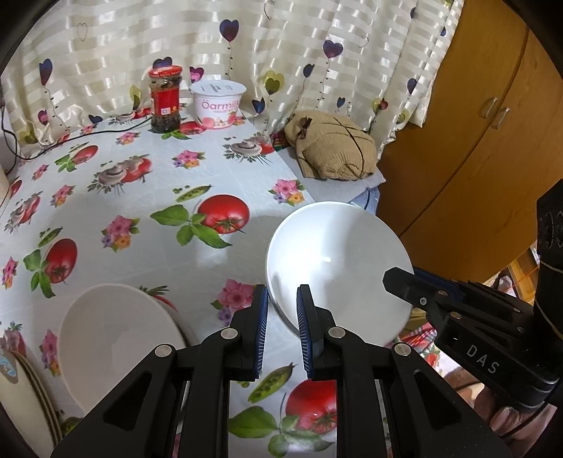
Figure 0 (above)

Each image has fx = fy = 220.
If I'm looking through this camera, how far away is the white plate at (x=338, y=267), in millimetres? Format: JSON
{"value_mm": 180}
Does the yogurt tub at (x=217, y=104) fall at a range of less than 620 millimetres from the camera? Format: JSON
{"value": true}
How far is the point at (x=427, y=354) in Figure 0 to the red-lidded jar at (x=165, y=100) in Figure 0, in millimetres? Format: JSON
{"value_mm": 950}
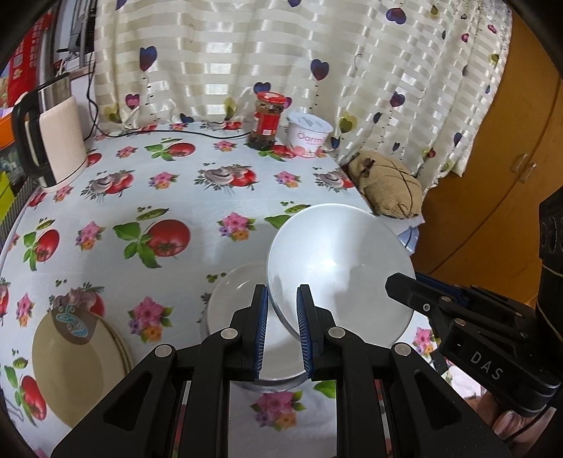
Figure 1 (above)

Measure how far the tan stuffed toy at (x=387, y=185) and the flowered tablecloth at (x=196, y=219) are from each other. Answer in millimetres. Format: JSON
{"value_mm": 561}
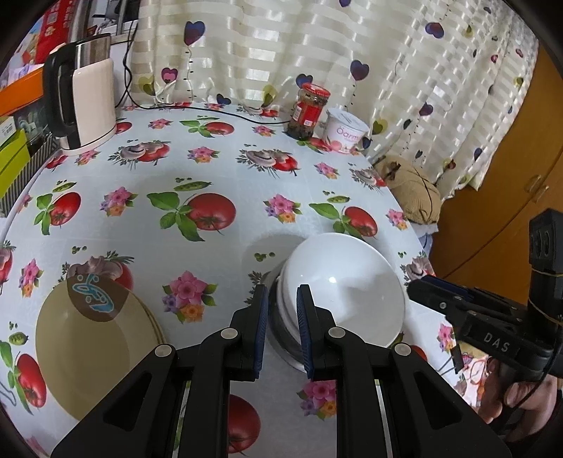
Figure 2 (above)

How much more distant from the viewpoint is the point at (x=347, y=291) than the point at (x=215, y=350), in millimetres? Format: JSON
{"value_mm": 105}
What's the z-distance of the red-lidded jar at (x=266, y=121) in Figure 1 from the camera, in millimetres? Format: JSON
{"value_mm": 421}
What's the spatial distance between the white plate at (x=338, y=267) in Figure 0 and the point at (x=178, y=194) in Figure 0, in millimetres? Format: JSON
{"value_mm": 228}
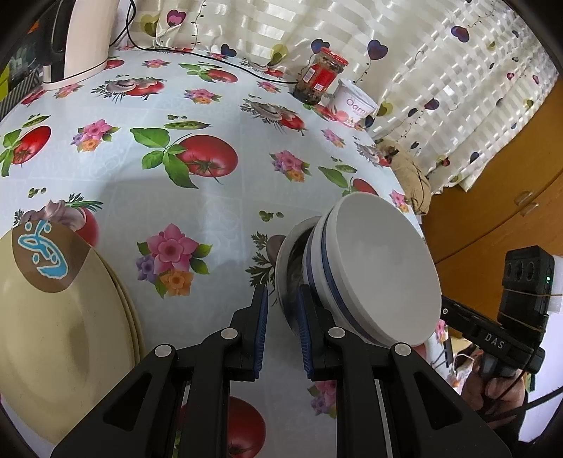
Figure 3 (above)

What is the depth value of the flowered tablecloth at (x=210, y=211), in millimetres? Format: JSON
{"value_mm": 179}
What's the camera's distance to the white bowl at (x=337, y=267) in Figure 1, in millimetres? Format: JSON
{"value_mm": 178}
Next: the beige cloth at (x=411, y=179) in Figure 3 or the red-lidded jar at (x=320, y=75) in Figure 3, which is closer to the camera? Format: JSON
{"value": "red-lidded jar"}
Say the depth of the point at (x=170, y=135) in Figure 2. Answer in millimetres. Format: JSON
{"value_mm": 358}
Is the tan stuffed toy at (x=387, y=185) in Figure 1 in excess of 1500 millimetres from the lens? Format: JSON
{"value": false}
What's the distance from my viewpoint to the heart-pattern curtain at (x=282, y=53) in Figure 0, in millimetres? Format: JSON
{"value_mm": 416}
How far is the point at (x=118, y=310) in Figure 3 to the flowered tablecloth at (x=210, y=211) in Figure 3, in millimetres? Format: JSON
{"value_mm": 114}
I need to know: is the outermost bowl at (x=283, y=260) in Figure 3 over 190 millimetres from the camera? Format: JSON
{"value": false}
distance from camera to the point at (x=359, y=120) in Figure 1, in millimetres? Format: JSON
{"value_mm": 584}
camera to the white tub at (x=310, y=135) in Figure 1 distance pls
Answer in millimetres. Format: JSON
{"value_mm": 452}
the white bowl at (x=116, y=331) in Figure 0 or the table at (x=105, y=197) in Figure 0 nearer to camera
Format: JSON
{"value": "white bowl"}
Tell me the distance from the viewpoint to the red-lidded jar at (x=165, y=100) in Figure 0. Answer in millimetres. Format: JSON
{"value_mm": 299}
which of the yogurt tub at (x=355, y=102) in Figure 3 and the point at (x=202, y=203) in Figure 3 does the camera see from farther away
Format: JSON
{"value": "yogurt tub at (x=355, y=102) in Figure 3"}
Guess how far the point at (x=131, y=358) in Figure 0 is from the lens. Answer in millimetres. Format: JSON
{"value_mm": 127}
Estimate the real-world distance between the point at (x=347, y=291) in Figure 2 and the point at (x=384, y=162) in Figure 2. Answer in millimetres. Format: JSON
{"value_mm": 665}
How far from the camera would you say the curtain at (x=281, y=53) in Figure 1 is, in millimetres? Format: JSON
{"value_mm": 392}
